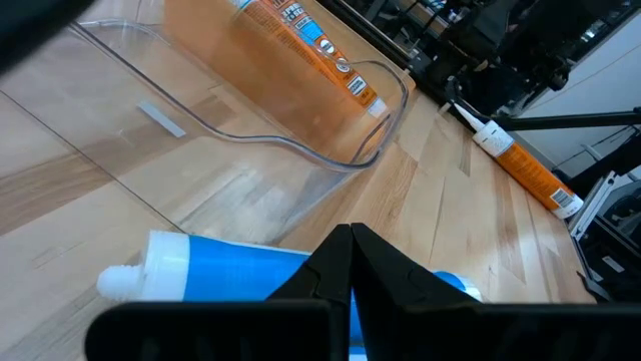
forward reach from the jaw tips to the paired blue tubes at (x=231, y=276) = 30mm
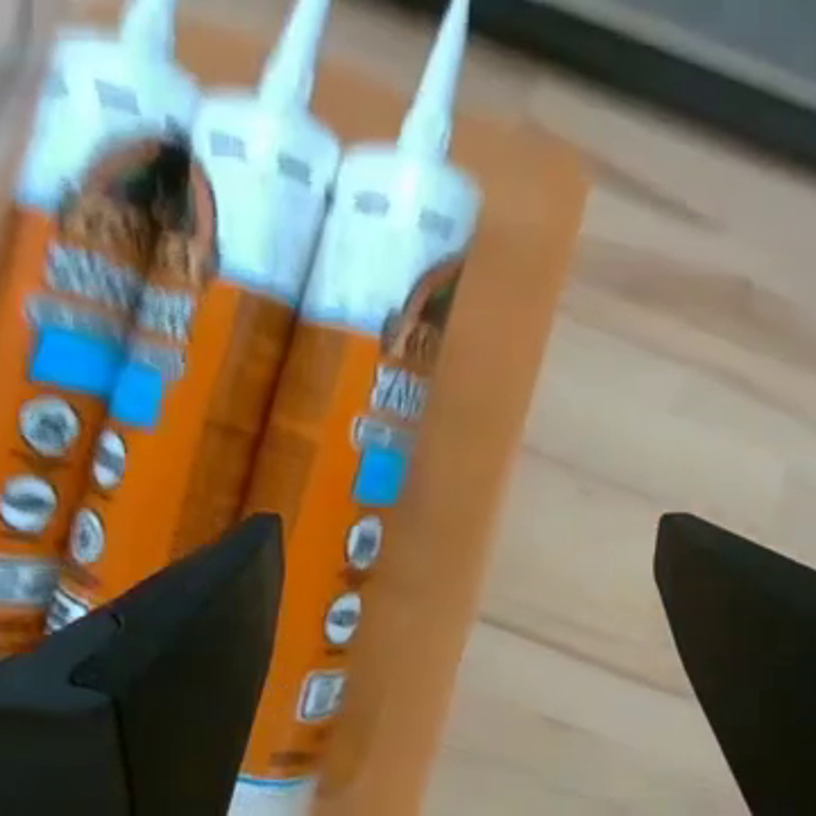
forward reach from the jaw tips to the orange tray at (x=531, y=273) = 179mm
